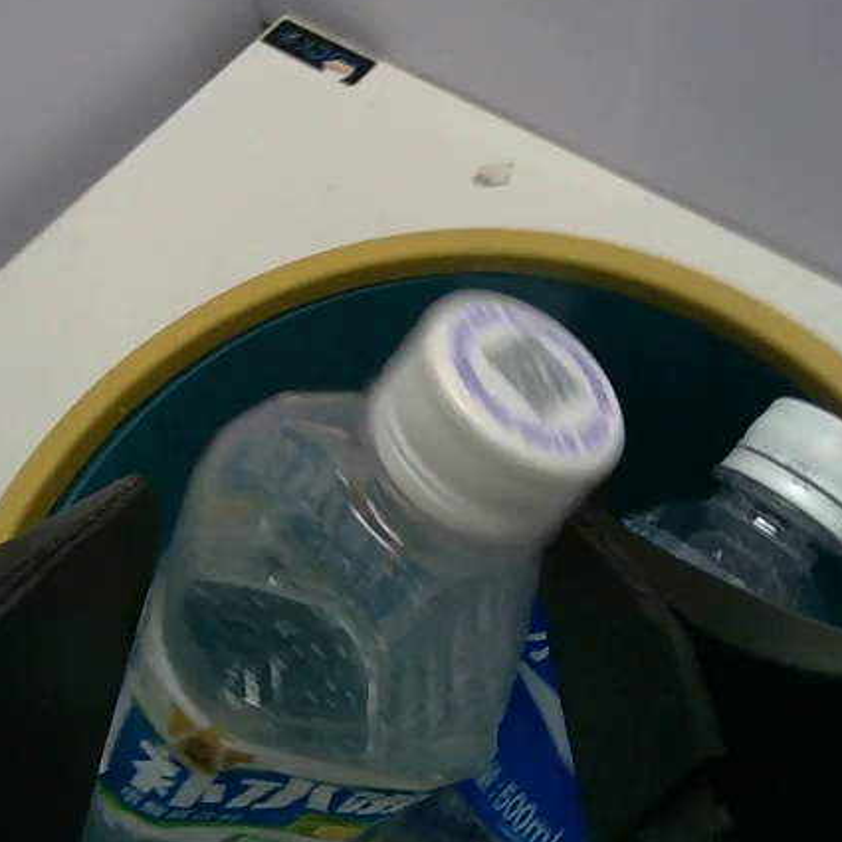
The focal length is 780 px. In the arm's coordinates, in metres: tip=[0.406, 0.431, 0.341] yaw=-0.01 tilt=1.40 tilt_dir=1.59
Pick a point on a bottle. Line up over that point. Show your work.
Bottle: pixel (298, 734)
Spot straight below the gripper: (449, 719)
Gap right in the image: about -0.009 m
Gap up in the image: about -0.042 m
Image right, in the arm's axes = (cos(yaw), sin(yaw)) = (cos(-0.01), sin(-0.01)) = (1.000, -0.010)
Image up, in the arm's axes = (-sin(yaw), cos(yaw)) = (0.010, 1.000)
Move = gap right * image right + gap up * image up = -0.009 * (1.000, -0.010) + (-0.042) * (0.010, 1.000) = (-0.009, -0.042) m
Target = tip + move = (0.406, 0.431) + (-0.009, -0.042) = (0.397, 0.389) m
Distance to move = sqrt((-0.009)^2 + (-0.042)^2) = 0.043 m
Lined up before the move (within 0.02 m)? 0.043 >= 0.02, so no
